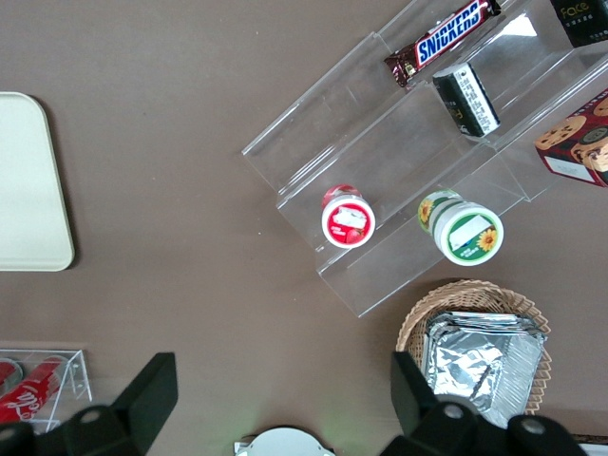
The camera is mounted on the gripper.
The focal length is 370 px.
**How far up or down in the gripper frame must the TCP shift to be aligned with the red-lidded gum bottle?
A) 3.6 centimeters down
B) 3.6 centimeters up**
B) 3.6 centimeters up

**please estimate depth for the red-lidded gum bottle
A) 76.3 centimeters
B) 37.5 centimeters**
B) 37.5 centimeters

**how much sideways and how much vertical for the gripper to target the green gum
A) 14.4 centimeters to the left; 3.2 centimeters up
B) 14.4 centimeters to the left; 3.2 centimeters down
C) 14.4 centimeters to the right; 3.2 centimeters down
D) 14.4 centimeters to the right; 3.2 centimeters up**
D) 14.4 centimeters to the right; 3.2 centimeters up

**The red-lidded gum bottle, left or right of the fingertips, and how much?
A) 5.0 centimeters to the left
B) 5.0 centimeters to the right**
B) 5.0 centimeters to the right

